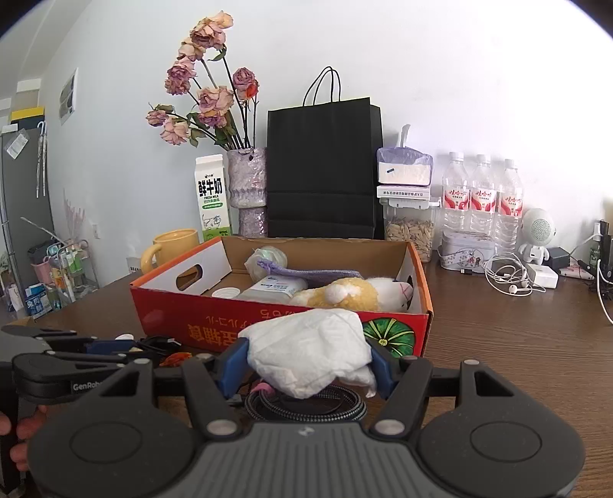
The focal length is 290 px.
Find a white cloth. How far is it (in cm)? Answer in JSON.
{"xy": [301, 351], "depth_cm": 11.5}
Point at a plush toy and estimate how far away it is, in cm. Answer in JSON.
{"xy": [356, 294], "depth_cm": 25.2}
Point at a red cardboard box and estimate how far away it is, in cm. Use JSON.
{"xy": [175, 305], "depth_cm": 27.6}
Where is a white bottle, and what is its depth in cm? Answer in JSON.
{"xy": [456, 192], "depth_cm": 50.8}
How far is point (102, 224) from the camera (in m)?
1.291
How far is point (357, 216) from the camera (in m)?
0.557
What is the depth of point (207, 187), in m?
0.634
